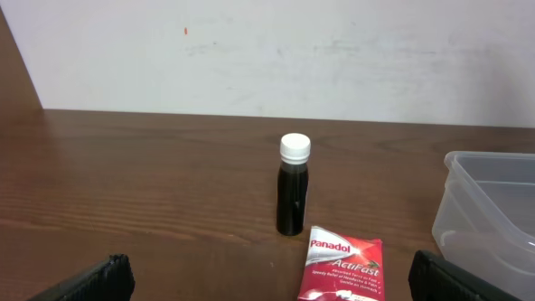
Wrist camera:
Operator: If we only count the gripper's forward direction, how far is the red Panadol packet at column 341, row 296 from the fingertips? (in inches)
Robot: 3.6 in
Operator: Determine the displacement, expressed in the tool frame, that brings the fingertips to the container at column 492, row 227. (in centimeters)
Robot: Right by 18.8 cm / down by 8.0 cm / forward by 12.2 cm
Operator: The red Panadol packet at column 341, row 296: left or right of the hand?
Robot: Right
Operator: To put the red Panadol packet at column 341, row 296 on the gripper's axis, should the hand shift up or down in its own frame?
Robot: Down
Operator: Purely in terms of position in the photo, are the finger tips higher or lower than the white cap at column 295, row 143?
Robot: Lower
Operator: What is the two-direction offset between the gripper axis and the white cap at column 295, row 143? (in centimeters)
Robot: Right by 3.0 cm / down by 3.6 cm
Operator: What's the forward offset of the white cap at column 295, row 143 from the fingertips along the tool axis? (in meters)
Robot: 0.196 m
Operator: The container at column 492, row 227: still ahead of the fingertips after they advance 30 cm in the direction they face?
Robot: No
